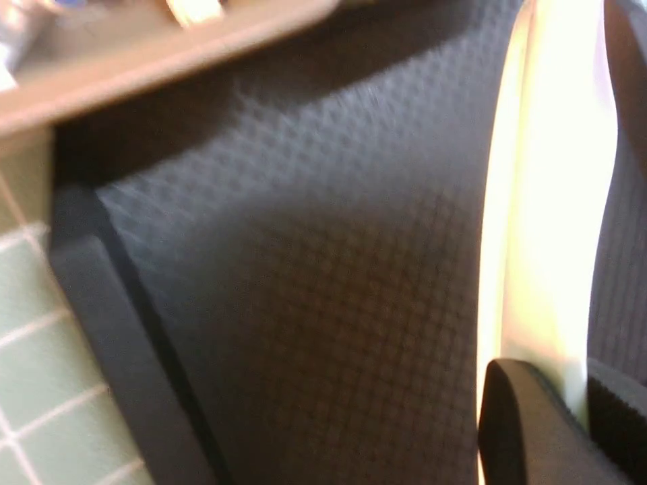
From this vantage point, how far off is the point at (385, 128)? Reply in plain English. About 36.3 centimetres from the camera.
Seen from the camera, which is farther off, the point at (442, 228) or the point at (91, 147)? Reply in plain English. The farther one is the point at (442, 228).
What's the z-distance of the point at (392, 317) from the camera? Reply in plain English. 35.2 centimetres from the camera.
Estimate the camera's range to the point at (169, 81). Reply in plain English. 31.3 centimetres or so.
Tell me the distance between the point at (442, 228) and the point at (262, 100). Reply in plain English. Somewhere around 13.3 centimetres.
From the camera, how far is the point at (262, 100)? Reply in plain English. The camera is 33.2 centimetres from the point at (262, 100).
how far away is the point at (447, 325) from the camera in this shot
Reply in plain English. The depth is 36.6 centimetres.
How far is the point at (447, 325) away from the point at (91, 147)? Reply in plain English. Around 22.2 centimetres.
